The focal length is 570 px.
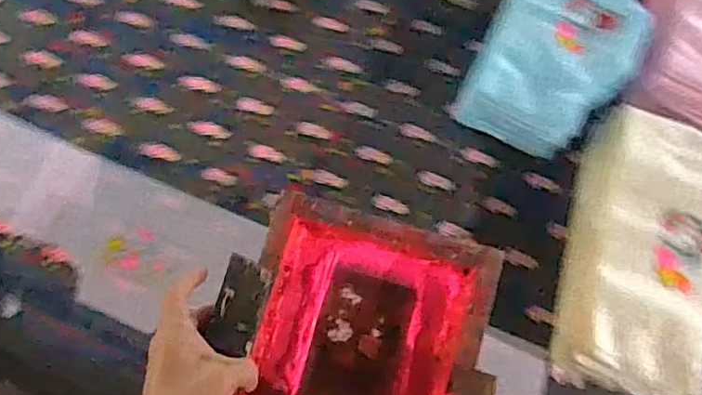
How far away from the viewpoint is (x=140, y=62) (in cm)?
67.0

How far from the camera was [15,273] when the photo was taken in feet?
1.854

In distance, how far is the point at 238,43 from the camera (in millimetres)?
708

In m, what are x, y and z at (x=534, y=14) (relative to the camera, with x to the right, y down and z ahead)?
(0.214, -0.221, 0.733)

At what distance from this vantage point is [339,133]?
69.0 centimetres

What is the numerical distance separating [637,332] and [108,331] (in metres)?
0.513

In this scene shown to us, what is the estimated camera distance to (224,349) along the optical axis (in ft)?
1.528

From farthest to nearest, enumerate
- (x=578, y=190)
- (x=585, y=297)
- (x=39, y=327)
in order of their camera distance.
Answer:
(x=578, y=190) > (x=585, y=297) > (x=39, y=327)

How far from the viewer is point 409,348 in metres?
0.541

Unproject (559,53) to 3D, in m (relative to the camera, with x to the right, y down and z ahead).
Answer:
(0.230, -0.165, 0.698)

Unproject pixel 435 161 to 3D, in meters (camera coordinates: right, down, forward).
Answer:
(0.092, -0.043, 0.692)

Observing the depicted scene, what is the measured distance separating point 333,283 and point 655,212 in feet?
1.117

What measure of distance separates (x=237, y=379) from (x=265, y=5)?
1.590 ft

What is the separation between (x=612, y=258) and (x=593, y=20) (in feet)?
0.932

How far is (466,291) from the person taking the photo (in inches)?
21.14

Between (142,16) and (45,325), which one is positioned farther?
(142,16)

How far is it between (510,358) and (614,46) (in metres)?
0.364

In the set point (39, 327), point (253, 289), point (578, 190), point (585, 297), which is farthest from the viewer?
point (578, 190)

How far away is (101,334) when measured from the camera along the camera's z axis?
1.832ft

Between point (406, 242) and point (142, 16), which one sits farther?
point (142, 16)

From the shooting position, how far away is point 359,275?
553 mm

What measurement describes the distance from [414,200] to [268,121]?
0.193m

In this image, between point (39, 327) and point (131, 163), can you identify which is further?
point (131, 163)
